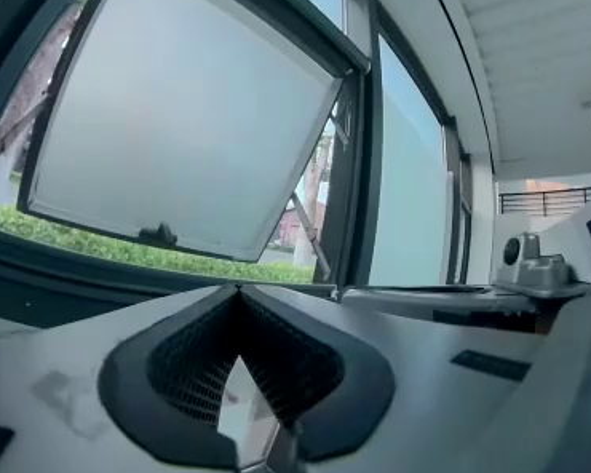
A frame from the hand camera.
**Question:** What depth does the camera see the spot at pixel (x=154, y=56) at in centimetres?
**Answer:** 40.6 cm

**Question:** How much distance separates the camera from the spot at pixel (x=398, y=88) in centimetres?
**Answer:** 118.3 cm

**Question:** Give me the depth of the spot at pixel (x=422, y=197). I need it in centimetres.
**Answer:** 144.8 cm

**Question:** what's the real distance the spot at pixel (x=8, y=205) to the spot at pixel (x=154, y=56)
I need it in centimetres.
**Answer:** 51.9 cm

**Question:** What's the depth to the spot at pixel (x=142, y=112) in centimetres?
**Answer:** 46.4 cm

**Question:** What is the Euclidean distance between the spot at pixel (x=142, y=112) and the spot at pixel (x=398, y=88) in centimetres?
**Answer:** 131.9 cm

**Question:** Tell me the distance between the spot at pixel (x=422, y=197) and the spot at pixel (x=26, y=269). I need it in centimetres.
**Answer:** 169.3 cm

